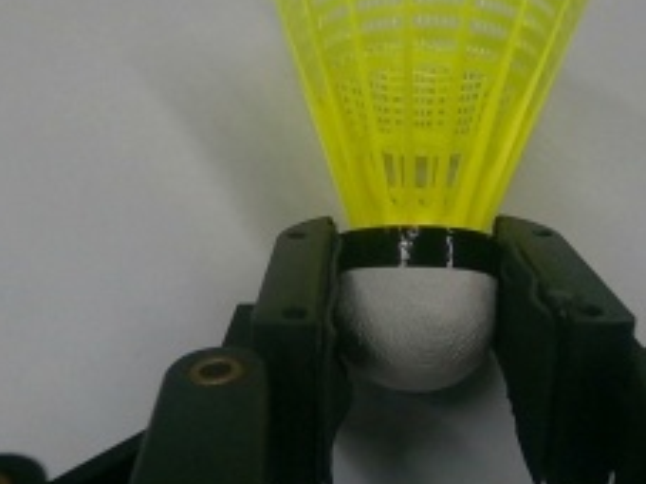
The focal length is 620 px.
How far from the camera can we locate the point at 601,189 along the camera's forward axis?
12.8cm

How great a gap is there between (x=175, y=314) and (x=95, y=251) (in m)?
0.020

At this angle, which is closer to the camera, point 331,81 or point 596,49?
point 331,81

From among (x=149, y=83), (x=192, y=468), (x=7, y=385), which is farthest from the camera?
(x=149, y=83)

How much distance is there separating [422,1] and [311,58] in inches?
0.69

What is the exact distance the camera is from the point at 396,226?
78 millimetres

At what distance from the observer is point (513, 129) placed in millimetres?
78

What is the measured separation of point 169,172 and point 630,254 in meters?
0.095

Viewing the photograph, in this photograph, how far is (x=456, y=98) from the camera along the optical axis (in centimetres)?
7.5

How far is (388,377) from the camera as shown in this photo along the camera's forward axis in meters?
0.081

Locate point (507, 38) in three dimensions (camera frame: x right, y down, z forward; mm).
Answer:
(23, -25, 73)

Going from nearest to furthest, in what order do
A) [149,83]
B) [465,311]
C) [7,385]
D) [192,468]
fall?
[192,468] < [465,311] < [7,385] < [149,83]

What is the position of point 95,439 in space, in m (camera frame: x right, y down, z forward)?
(-0.037, 0.032, 0.104)

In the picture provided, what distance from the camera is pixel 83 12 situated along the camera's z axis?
0.146 metres

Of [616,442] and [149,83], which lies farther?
[149,83]

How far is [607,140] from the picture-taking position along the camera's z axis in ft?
0.439

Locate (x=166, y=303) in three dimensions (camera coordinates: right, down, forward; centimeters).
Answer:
(-2.8, 1.1, 11.4)

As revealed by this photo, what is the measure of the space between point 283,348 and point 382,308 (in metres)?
0.017

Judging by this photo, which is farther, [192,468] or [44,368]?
[44,368]

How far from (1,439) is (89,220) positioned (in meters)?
0.041

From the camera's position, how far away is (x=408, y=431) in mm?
105

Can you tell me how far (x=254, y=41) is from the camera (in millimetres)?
144
